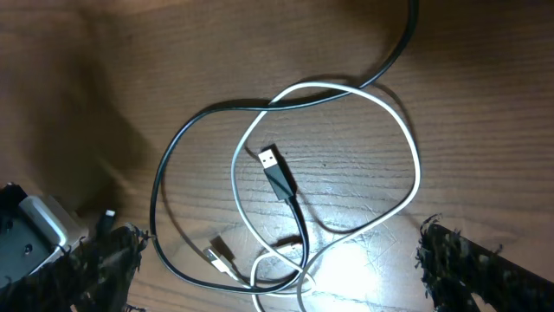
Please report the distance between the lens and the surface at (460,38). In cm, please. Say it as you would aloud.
sixteen centimetres
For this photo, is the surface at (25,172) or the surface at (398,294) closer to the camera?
the surface at (398,294)
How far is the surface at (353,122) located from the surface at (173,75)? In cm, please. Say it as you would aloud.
fourteen centimetres
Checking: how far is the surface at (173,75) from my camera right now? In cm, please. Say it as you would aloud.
twenty-two centimetres
